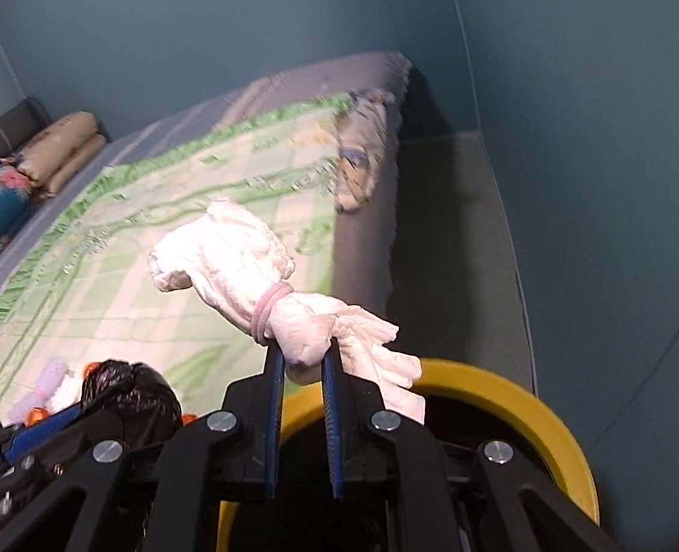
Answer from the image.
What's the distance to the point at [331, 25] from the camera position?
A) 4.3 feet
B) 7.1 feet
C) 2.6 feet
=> A
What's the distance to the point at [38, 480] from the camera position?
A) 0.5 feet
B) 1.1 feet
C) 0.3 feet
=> C
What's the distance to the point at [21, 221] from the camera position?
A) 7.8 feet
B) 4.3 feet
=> B
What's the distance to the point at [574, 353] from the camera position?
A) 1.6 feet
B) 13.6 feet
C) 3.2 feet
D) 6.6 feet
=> A
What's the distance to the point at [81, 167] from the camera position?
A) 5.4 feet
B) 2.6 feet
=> A
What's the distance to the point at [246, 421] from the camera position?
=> 0.3 feet
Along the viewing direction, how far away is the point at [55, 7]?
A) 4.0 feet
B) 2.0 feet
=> A
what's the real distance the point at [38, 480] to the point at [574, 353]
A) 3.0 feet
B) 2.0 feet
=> B
